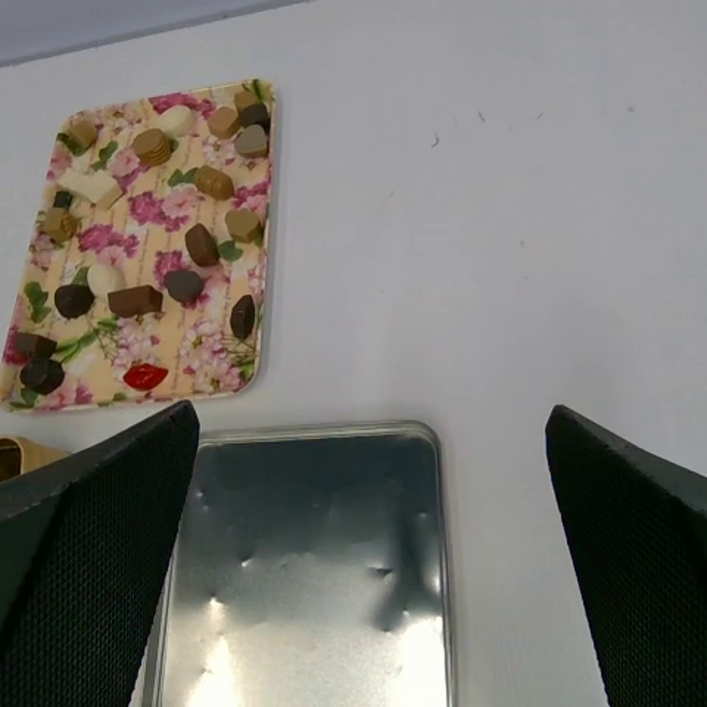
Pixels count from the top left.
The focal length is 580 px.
If I rotate the picture 270 degrees clockwise, is the gripper above or below the lid? Return JSON.
Answer: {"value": "above"}
For the quickest grab of the floral tray at 187,361, should the gripper parked at the left or right edge of the picture be used? Return JSON.
Answer: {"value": "left"}
Scanning the gripper left-to-right across the camera view, does it line up with the lid after or before crossing where it is now? Return JSON.
Answer: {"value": "before"}
